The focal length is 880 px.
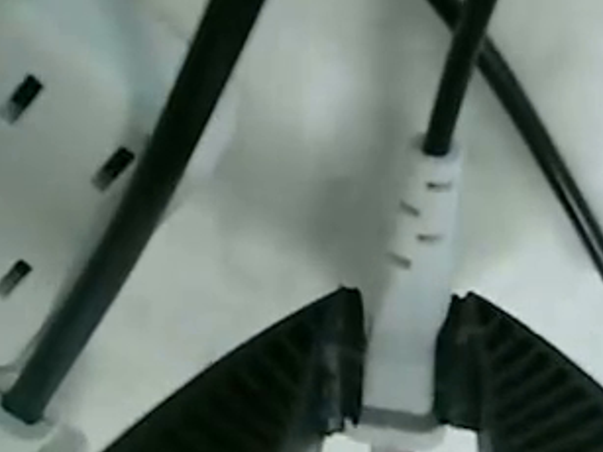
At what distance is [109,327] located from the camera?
142 mm

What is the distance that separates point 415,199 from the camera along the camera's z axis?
0.112 m

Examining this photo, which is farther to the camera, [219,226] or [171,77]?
[219,226]

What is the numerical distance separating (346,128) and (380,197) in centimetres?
1.1

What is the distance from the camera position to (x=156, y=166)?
10.1 centimetres

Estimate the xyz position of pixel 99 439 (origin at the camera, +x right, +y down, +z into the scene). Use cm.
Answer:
(-3.3, 3.5, 15.4)

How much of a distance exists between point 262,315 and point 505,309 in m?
0.037

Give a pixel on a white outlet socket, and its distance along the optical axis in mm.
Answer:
[0,171], 112 mm

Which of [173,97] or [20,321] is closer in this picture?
[173,97]

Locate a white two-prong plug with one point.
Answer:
(413, 256)

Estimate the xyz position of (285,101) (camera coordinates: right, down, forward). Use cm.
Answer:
(-0.2, -1.7, 11.9)

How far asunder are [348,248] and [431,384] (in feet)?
0.075

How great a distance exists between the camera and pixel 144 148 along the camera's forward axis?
0.353 ft

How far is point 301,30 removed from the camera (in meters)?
0.113

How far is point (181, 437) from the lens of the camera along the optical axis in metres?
0.104

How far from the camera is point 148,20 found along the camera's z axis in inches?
4.41

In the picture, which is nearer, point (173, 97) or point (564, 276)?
point (173, 97)

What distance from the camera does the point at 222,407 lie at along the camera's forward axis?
108 millimetres
